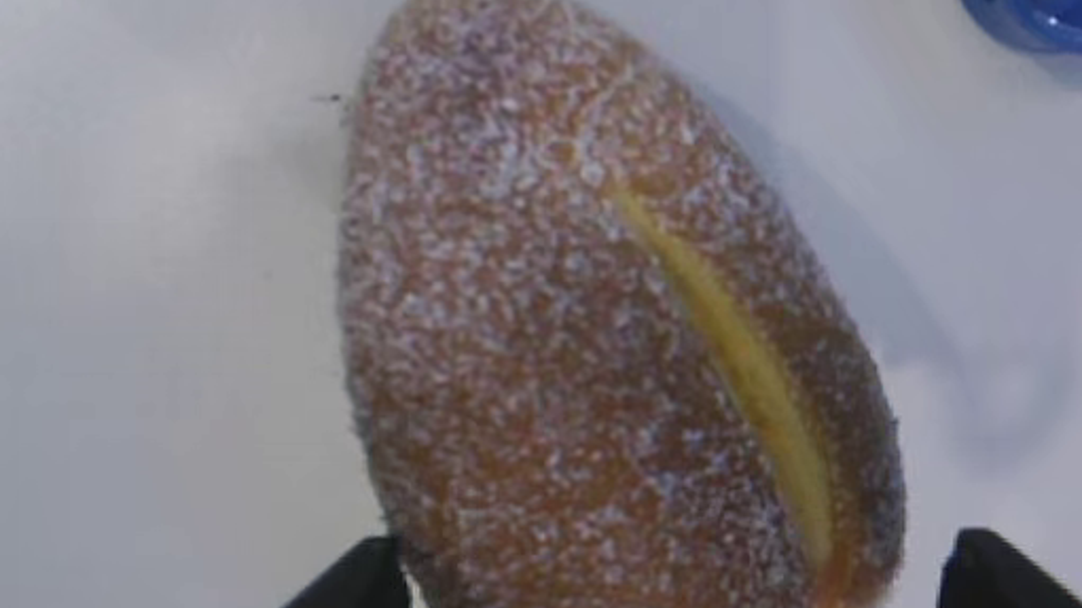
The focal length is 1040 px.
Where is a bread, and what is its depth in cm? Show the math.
Pixel: (615, 373)
Edges: (379, 497), (804, 242)
Apparent size = sqrt((804 - 379)^2 + (497 - 242)^2) = 496 px
Physical size: about 5.7 cm
Depth = focal length * physical size / apparent size = 1040 * 5.7 / 496 = 12.0 cm
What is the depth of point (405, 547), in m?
0.119
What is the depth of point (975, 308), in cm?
17.5
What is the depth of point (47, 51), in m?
0.146
